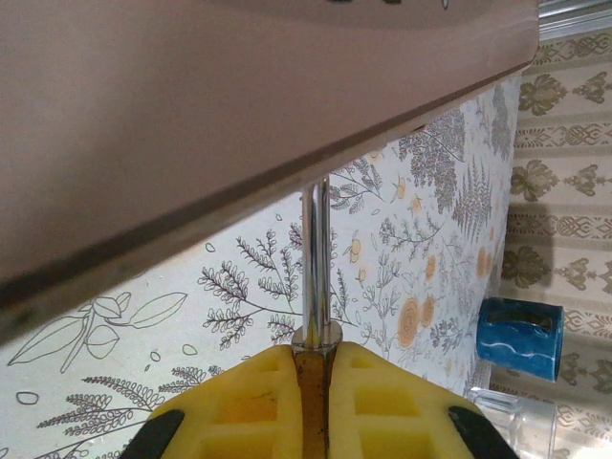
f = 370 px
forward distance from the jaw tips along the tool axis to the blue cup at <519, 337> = 10.3 in
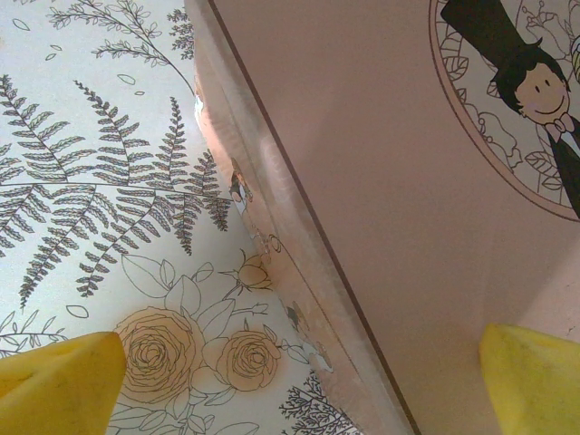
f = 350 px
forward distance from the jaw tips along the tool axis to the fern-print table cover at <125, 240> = 2.6 in
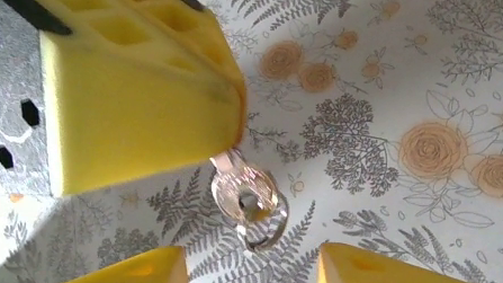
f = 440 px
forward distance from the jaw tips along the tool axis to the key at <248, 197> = 0.5 in
